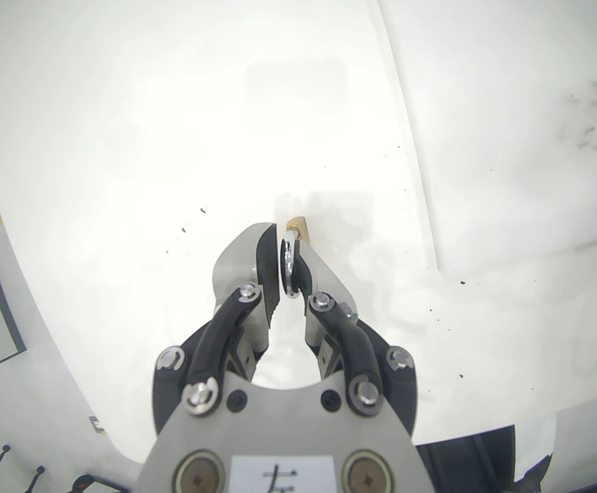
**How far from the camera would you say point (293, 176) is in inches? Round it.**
Approximately 6 inches

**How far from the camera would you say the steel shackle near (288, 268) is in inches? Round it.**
Approximately 4 inches

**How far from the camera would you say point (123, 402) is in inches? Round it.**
Approximately 9 inches

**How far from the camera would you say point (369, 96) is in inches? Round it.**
Approximately 6 inches

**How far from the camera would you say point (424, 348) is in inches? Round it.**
Approximately 7 inches

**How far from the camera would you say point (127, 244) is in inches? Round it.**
Approximately 7 inches

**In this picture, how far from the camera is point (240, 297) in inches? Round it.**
Approximately 3 inches

